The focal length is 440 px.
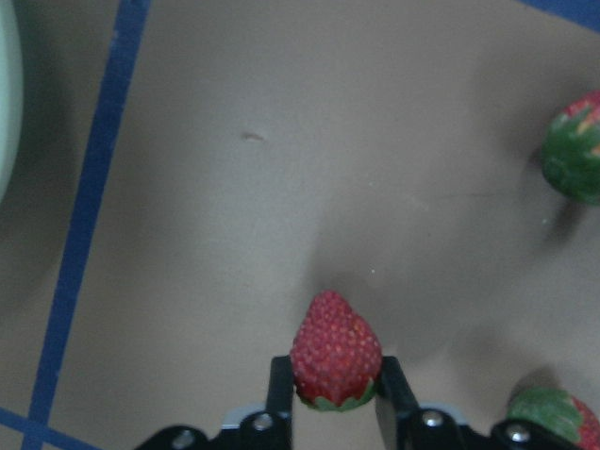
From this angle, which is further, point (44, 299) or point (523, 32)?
point (44, 299)

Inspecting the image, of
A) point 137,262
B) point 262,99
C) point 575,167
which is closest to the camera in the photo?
point 575,167

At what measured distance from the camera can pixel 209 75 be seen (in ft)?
0.47

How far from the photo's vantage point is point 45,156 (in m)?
0.16

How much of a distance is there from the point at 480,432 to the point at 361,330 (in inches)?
2.98

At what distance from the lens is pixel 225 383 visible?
0.18 metres

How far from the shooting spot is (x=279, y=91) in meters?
0.14

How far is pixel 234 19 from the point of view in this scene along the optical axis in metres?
0.14

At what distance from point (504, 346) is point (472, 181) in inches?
2.52

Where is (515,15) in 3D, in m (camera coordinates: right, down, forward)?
(0.063, -0.062, 0.129)

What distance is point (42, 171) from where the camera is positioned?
6.21 inches

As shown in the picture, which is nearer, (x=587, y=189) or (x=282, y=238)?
(x=587, y=189)

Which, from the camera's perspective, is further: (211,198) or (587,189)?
(211,198)

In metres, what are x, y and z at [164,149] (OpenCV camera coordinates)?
(-0.047, -0.026, 0.152)

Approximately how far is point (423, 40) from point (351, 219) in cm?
6.1

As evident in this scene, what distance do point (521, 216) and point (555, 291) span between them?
31 millimetres

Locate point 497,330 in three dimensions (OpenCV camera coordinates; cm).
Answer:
(7.2, 3.8, 15.9)

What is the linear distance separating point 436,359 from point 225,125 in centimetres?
11.5

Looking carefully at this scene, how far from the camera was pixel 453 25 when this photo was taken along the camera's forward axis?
13.1 centimetres

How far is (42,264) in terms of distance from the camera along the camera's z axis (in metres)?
0.17

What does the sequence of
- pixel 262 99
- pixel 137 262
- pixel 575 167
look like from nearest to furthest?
pixel 575 167 < pixel 262 99 < pixel 137 262

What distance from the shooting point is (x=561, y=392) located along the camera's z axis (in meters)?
0.15

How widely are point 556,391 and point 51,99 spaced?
203 mm
